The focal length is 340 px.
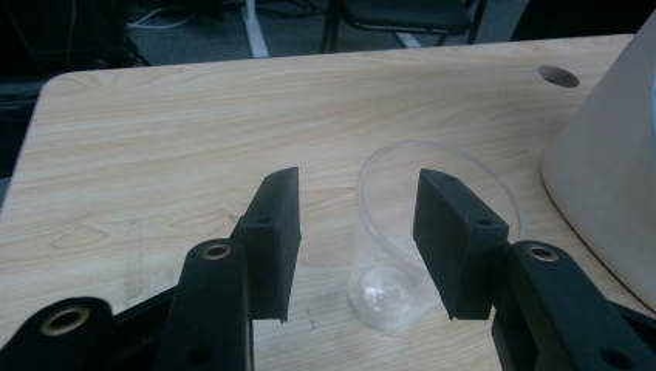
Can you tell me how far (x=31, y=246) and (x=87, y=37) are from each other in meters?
1.30

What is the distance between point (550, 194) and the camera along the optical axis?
0.27 metres

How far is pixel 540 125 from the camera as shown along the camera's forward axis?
1.111 feet

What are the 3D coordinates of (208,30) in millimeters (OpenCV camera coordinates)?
(-572, -743, 1592)

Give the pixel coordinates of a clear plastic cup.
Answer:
(384, 291)

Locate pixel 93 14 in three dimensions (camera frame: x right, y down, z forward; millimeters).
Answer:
(-805, -588, 1142)

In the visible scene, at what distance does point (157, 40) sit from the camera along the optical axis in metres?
1.49

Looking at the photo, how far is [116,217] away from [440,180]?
21.6cm

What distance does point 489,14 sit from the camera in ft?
6.72

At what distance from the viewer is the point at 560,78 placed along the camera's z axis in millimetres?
406

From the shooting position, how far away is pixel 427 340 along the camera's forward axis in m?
0.19

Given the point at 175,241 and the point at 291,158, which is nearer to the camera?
the point at 175,241

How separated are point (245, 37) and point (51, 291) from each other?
1.60 meters

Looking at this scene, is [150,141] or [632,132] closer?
[632,132]

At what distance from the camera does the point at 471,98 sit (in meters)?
0.36

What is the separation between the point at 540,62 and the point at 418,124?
9.31 inches

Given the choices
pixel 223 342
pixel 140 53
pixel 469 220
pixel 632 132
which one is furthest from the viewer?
pixel 140 53

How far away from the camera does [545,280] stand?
6.2 cm
